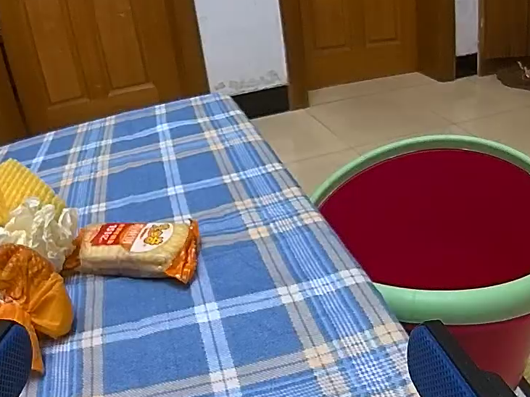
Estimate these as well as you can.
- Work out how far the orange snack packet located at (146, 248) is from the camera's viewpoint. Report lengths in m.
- approximately 0.270 m
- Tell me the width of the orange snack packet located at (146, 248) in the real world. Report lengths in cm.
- approximately 3.5 cm
